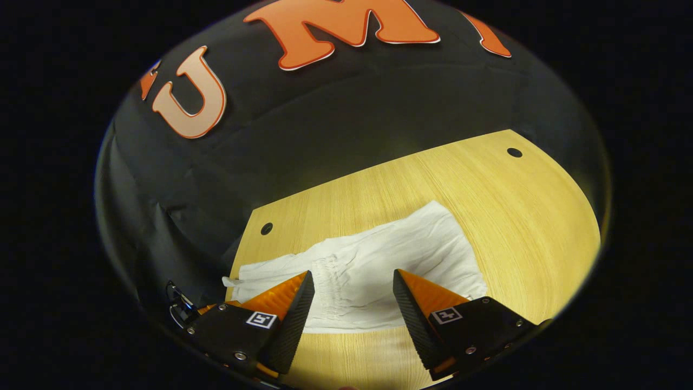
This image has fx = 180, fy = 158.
For this image, determine the depth of the trousers at pixel <400, 260>. Report lengths in cm. A rough figure will do.
27
For this image, determine the depth of the tabletop at pixel <487, 184>. Report lengths in cm. A rough figure will do.
32
For this image, determine the depth of pixel <218, 252>. Report lengths in cm. A rough figure will do.
54
For this image, determine the depth of pixel <295, 280>. Report lengths in cm. A rough figure will do.
13
For this image, determine the depth of pixel <298, 236>. Report lengths in cm. A rough figure will do.
44
